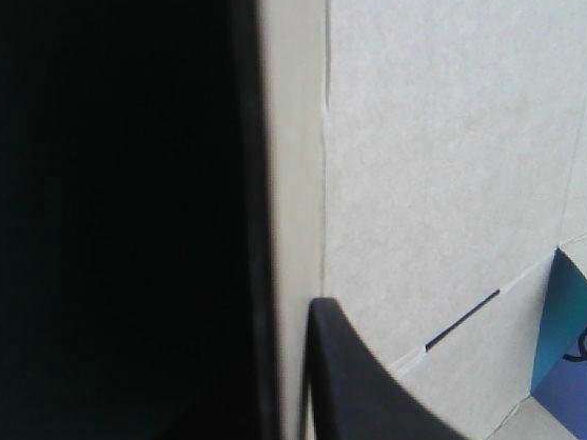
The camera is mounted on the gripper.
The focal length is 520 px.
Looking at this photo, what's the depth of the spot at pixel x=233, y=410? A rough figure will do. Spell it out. seventy-six millimetres
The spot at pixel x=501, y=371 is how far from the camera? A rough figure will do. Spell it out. three hundred one millimetres
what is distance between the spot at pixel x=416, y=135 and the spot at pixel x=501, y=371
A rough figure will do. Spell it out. one hundred eighty-nine millimetres
